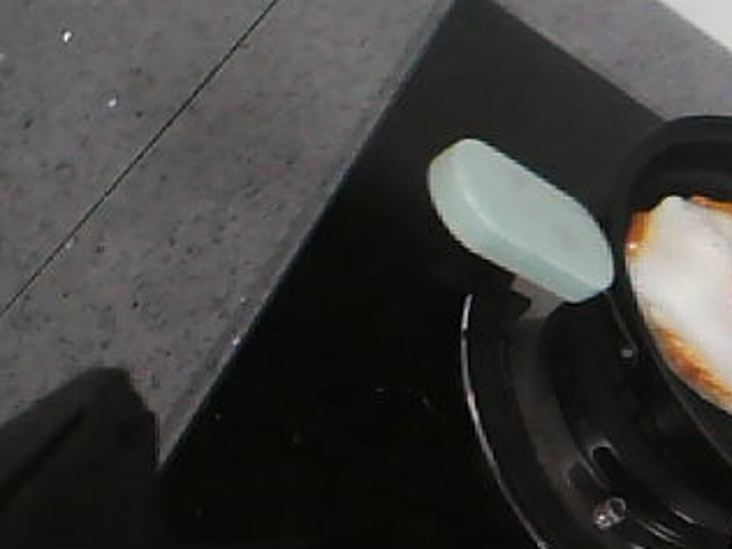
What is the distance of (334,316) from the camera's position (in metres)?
0.38

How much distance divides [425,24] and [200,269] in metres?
0.18

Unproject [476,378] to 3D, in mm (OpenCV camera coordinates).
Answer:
(37, 35, 380)

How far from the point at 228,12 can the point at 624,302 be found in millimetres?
205

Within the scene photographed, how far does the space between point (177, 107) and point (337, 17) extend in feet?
0.32

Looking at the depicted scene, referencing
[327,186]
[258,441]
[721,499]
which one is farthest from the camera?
[327,186]

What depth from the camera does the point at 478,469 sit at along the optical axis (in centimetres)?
37.2

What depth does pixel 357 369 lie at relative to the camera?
374 mm

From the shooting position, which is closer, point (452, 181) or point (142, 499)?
point (142, 499)

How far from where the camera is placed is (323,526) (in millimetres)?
338

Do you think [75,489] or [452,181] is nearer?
[75,489]

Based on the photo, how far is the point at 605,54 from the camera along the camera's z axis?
544 mm

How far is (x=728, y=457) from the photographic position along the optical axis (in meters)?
0.30

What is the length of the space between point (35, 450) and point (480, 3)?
451mm

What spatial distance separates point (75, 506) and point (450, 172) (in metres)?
0.19

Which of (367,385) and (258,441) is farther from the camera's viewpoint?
(367,385)

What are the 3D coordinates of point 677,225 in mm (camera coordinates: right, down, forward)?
(104, -16, 371)

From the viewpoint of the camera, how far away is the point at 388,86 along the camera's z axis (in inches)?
18.08

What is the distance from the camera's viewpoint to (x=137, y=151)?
38.6cm

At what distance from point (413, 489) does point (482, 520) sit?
0.03 m

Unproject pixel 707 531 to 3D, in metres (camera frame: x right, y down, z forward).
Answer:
(0.112, 0.085, 0.370)

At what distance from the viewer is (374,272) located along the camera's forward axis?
400 millimetres

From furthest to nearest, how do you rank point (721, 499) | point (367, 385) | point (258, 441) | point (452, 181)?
1. point (367, 385)
2. point (258, 441)
3. point (721, 499)
4. point (452, 181)
